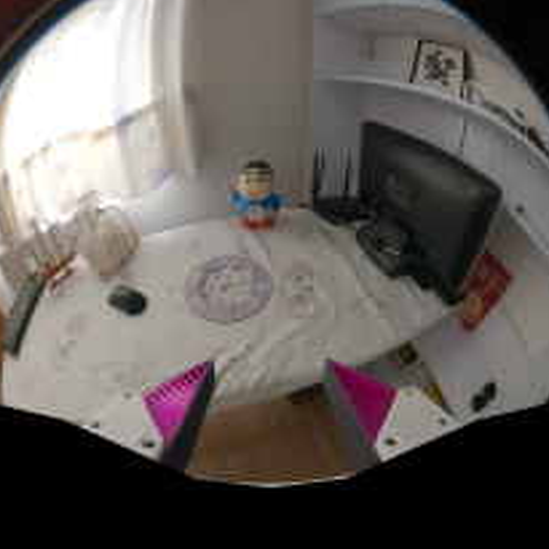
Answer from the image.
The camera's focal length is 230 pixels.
At what distance from the camera does the spot at (384, 234) appear (centimetres)? 64.6
Of the monitor and the spot at (226, 210), which is a longer way from the camera? spot at (226, 210)
Is the camera more than 30 cm away from the spot at (341, 298)? Reply YES or NO. YES
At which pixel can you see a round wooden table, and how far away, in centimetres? no round wooden table in view
Does this frame include the round mat? Reply YES or NO. YES
Does the photo show a dark mouse? Reply YES or NO. YES
Estimate the distance between the camera and the figurine. In centimetres, please. 64.4
